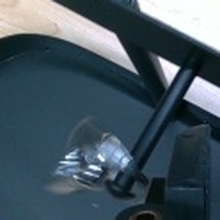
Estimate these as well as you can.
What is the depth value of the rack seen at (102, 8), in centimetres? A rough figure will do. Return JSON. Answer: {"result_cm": 11}
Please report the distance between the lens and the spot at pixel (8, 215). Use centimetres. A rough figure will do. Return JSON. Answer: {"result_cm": 30}
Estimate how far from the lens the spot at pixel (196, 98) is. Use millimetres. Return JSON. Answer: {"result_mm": 290}
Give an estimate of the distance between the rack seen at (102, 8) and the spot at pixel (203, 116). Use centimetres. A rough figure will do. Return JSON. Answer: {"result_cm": 18}
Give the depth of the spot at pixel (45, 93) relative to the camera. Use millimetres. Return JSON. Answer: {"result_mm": 314}
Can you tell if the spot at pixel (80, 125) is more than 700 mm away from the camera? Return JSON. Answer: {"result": false}
